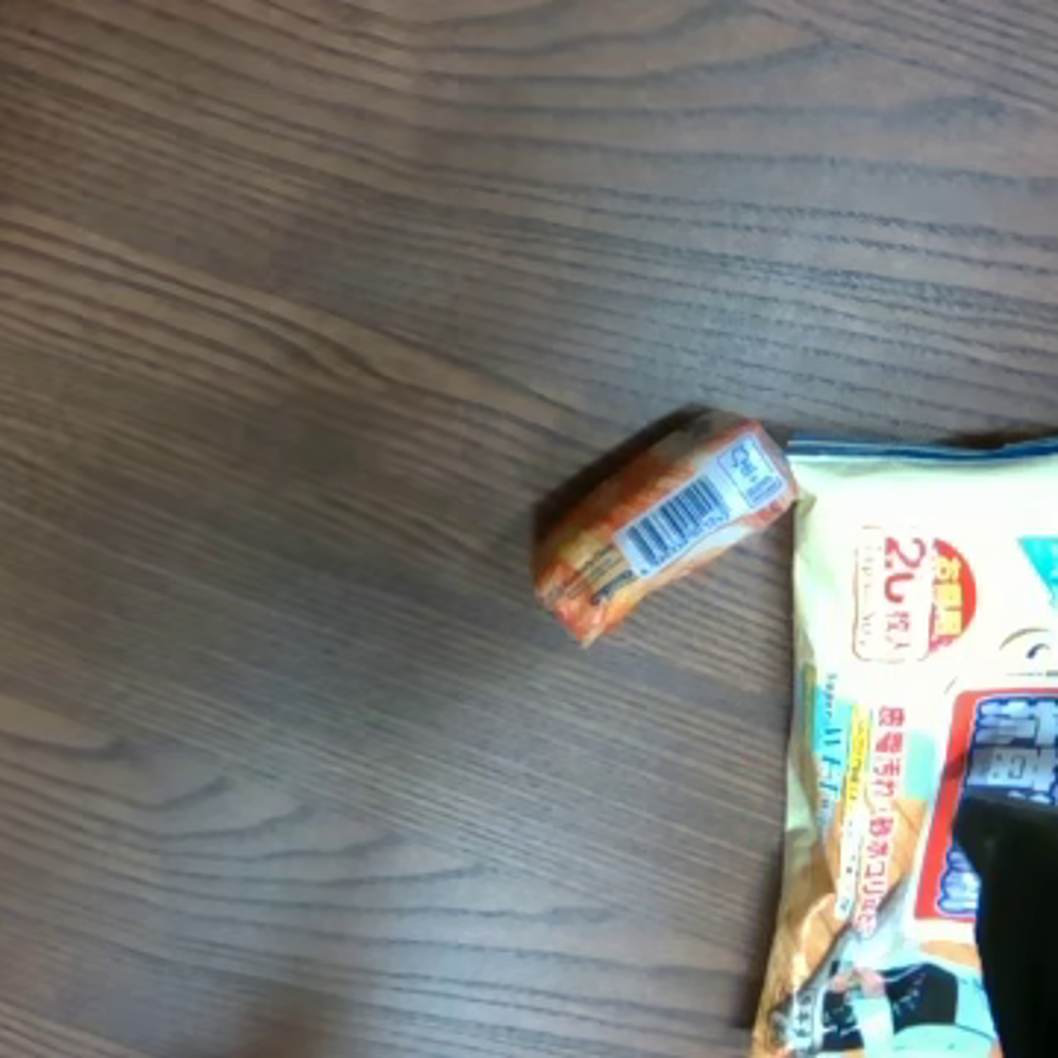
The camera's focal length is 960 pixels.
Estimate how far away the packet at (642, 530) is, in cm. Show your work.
Real span ≈ 7.3 cm
Edges: (542, 598), (772, 444)
Span in pixels = √((772 − 542)² + (598 − 444)²) = 277 px
Distance = focal length × real span ÷ span in pixels = 960 × 7.3 ÷ 277 = 25.3 cm
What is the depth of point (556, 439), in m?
0.303
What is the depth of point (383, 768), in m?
0.329
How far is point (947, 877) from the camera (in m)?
0.313
